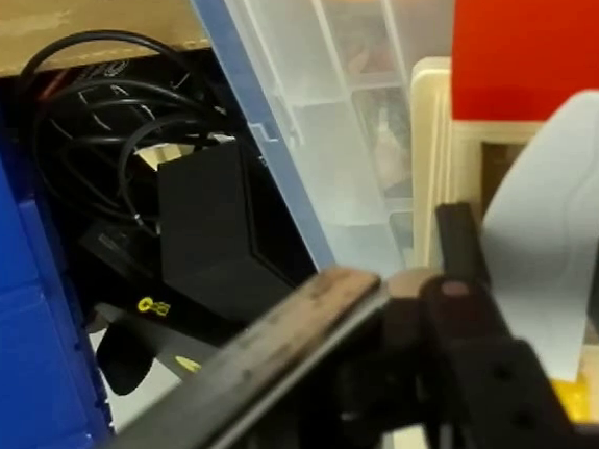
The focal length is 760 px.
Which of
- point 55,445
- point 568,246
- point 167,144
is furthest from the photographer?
point 55,445

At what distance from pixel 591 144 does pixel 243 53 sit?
16.3 cm

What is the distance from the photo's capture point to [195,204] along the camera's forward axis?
1.575 ft

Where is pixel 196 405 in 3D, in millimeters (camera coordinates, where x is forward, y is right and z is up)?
(101, -13, -23)

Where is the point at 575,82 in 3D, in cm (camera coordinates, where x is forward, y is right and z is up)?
(14.0, 5.3, 2.7)

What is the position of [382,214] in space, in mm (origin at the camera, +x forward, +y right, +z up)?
(332, 37, 5)

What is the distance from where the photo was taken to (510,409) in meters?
0.087

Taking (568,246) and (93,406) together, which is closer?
(568,246)

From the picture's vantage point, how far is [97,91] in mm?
480

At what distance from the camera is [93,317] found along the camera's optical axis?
2.225ft

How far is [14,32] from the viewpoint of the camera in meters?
0.530

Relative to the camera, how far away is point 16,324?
0.495 m

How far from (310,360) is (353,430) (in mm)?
18

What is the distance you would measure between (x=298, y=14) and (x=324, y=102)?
0.041 meters

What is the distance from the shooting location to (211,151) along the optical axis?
1.610 feet

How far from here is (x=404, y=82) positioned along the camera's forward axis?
271mm

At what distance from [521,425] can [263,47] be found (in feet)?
0.673

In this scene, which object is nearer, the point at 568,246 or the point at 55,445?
the point at 568,246

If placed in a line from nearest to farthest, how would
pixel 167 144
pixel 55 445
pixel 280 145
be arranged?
pixel 280 145 < pixel 167 144 < pixel 55 445

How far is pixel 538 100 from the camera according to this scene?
14.3cm

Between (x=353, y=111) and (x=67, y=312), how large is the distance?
0.964 ft

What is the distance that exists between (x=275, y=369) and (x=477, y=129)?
0.232ft

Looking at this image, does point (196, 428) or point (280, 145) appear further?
point (280, 145)
